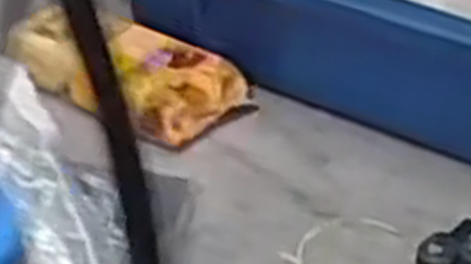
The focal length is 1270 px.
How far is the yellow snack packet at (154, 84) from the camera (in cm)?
59.1
